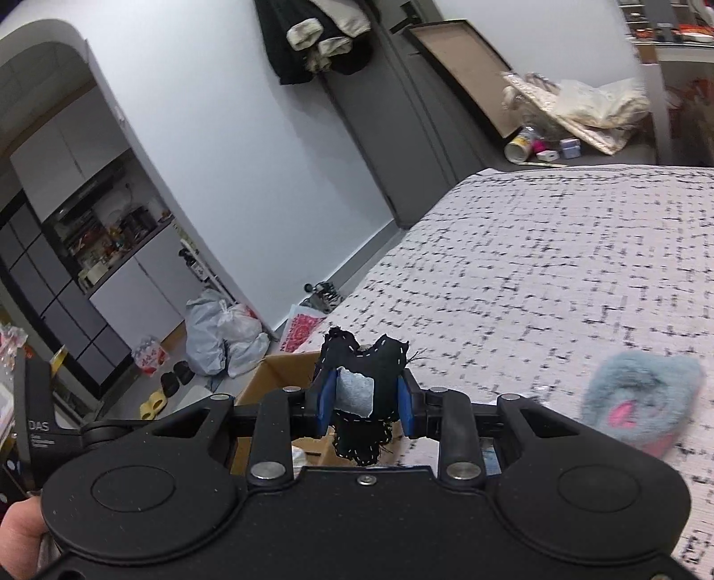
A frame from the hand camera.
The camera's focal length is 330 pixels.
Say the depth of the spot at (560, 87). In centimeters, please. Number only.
63.4
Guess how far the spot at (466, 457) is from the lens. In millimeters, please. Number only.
61
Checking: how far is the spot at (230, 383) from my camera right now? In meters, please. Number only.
1.400
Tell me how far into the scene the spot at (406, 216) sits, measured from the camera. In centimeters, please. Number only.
176.9
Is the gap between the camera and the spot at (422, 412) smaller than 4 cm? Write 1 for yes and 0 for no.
0
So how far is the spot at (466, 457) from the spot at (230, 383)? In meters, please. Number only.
1.530
